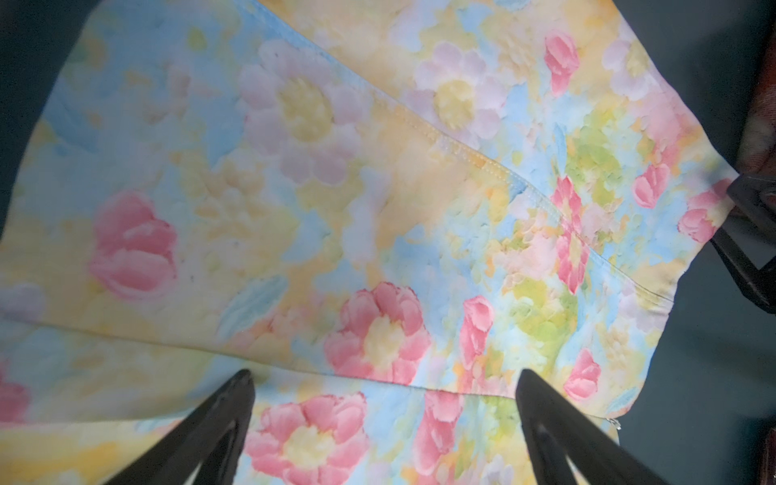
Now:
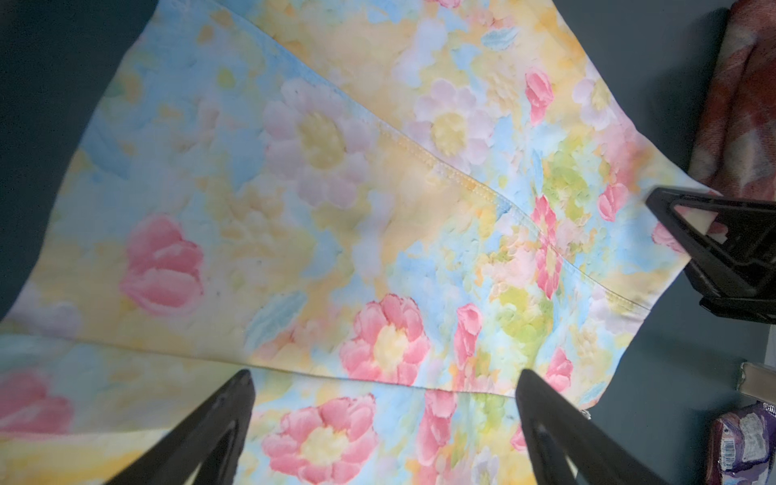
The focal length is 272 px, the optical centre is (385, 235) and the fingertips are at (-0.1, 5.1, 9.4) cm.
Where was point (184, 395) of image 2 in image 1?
[153, 385]
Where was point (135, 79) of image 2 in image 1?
[99, 42]
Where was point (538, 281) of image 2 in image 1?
[559, 273]
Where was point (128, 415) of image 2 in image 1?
[91, 405]
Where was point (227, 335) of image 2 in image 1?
[199, 321]
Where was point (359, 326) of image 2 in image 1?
[347, 316]
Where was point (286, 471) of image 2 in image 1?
[270, 473]
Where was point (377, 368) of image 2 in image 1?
[368, 364]
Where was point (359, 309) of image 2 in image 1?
[347, 298]
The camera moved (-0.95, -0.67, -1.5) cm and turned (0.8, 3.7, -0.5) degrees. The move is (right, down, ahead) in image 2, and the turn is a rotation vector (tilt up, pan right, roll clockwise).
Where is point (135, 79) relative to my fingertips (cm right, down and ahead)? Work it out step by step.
Match in image 1: (99, 42)
Lens distortion: small
Without the rotation = (99, 42) rotated by (-0.8, -3.7, 0.5) degrees = (64, 31)
Disparity in x = 64 - 135 = -71 px
Pixels from centre = 64 - 385 = -321 px
Depth = (focal length × move right - pixels from centre × move ahead) / disparity = (272 × (-0.95) - (-321) × (-1.5)) / (-71) = (-258.4 - 481.5) / (-71) = -739.9 / (-71) = 10.4 cm
Right of the camera ≈ -9.6 cm
Down from the camera ≈ -5.6 cm
Offset = (right, down, depth) - fingertips = (-9.6, -5.6, 10.4) - (-0.1, 5.1, 9.4) = (-9.5, -10.7, 1.0) cm
Between the fingers? no
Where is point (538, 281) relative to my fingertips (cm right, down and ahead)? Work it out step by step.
Match in image 1: (559, 273)
Lens distortion: small
Without the rotation = (559, 273) rotated by (-0.8, -3.7, 0.5) degrees = (535, 277)
Disparity in y = 277 - 281 = -4 px, too small to triangulate
Estimated depth ≈ 19.2 cm
Right of the camera ≈ 10.9 cm
Down from the camera ≈ 3.1 cm
Offset = (right, down, depth) - fingertips = (10.9, 3.1, 19.2) - (-0.1, 5.1, 9.4) = (11.0, -2.0, 9.8) cm
Between the fingers? no
